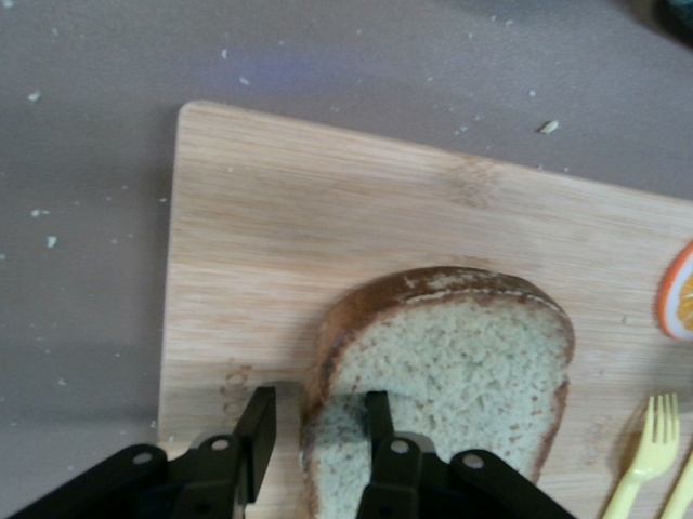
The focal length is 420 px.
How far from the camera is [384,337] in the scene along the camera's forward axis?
0.480 feet

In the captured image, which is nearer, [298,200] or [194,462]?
[194,462]

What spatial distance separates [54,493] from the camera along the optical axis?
0.10 metres

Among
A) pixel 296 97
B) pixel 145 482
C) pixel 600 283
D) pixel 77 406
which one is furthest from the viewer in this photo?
pixel 600 283

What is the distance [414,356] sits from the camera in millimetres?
151

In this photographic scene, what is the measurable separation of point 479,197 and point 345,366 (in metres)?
0.08

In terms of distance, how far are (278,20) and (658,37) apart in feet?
0.48

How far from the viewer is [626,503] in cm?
23.6

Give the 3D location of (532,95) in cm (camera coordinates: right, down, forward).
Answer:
(6.9, -6.3, 15.7)

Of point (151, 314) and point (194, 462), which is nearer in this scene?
point (194, 462)

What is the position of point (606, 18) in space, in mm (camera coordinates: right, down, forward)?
(95, -90, 153)

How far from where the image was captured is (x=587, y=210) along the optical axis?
0.17m

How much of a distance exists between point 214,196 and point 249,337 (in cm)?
5.3

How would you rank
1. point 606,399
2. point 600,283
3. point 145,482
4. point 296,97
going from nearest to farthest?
point 145,482 < point 296,97 < point 600,283 < point 606,399

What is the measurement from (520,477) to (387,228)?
0.09 metres

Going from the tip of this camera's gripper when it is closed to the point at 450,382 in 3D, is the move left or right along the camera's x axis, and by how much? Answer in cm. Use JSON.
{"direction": "right", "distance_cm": 4.9}

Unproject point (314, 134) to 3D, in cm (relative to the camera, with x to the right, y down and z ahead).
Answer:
(-1.1, -4.1, 13.6)

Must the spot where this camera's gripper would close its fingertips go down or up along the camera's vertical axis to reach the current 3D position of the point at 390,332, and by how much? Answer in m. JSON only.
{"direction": "up", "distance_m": 0.035}

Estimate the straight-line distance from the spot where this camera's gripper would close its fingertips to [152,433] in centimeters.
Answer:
7.2

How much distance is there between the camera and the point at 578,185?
162 millimetres

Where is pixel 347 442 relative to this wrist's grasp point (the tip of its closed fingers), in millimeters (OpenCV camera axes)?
(10, 9, -6)

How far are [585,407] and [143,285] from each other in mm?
209

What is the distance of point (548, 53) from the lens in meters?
0.15

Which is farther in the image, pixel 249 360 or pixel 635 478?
pixel 635 478

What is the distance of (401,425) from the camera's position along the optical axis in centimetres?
16.0

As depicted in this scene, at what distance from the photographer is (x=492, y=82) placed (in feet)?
0.50

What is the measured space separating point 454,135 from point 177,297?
0.377 ft
